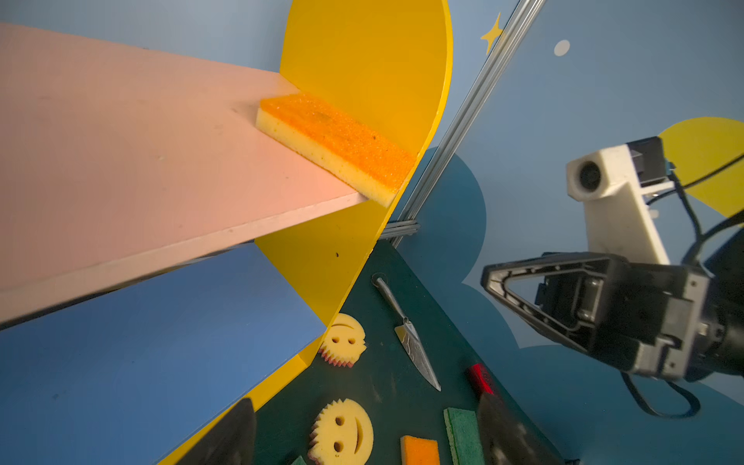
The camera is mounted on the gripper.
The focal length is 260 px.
the orange-topped sponge @ column 300, row 120 z distance from camera = 19.0 centimeters
L/R offset to the orange-topped sponge @ column 300, row 120 = 4.5 centimeters to the left
